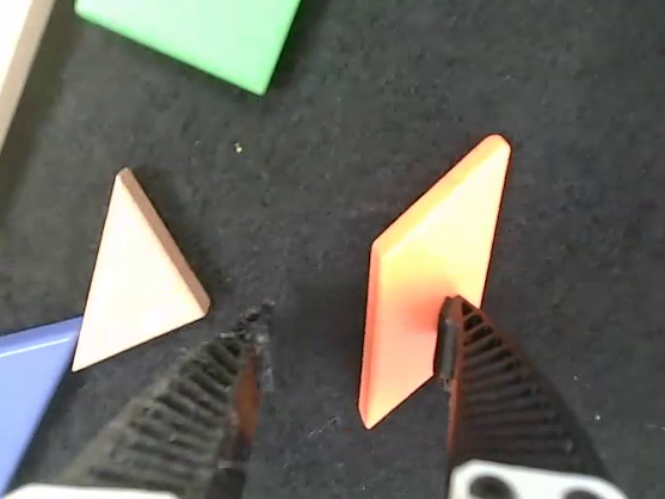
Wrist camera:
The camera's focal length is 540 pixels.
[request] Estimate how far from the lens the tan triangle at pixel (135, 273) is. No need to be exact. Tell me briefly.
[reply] I'd estimate 12cm.
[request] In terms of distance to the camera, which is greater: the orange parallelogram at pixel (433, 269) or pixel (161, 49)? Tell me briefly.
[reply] The orange parallelogram at pixel (433, 269) is farther.
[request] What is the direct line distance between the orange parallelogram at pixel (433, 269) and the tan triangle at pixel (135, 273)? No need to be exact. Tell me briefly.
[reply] Close to 7cm.
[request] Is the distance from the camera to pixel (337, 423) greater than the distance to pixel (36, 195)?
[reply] yes
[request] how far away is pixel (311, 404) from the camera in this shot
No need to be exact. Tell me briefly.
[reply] About 14cm.
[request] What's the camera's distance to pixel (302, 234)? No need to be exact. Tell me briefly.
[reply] Close to 12cm.
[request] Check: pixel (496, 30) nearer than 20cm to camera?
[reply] yes
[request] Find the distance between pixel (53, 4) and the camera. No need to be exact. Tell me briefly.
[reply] It's 10cm away.
